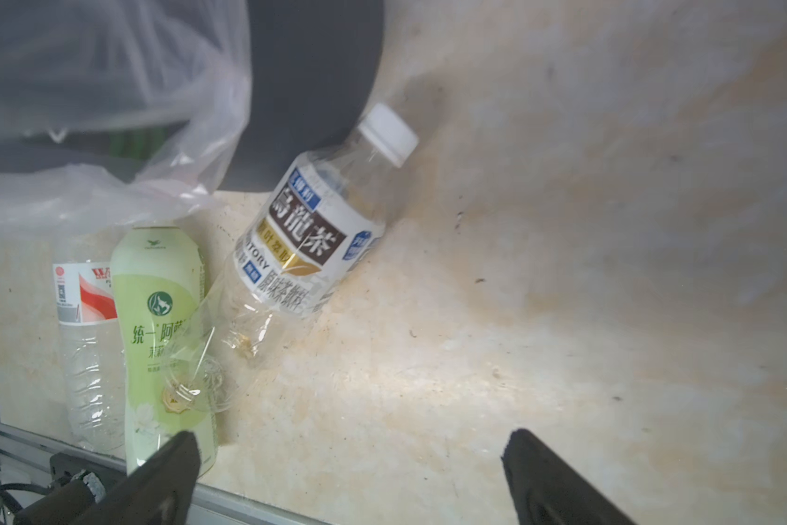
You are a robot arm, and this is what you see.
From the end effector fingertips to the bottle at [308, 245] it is 0.088m.
